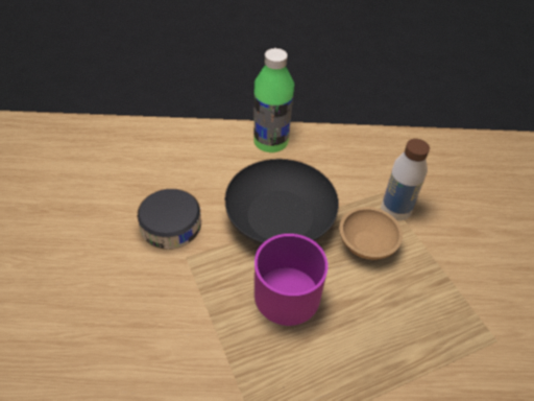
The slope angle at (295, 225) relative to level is 0 deg.
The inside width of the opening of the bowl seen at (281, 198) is 15.4cm.
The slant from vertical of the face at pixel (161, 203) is 90 deg.
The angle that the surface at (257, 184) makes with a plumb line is 54 deg.
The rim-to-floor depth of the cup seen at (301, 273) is 6.9cm.
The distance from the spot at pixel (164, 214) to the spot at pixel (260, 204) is 14.0cm.
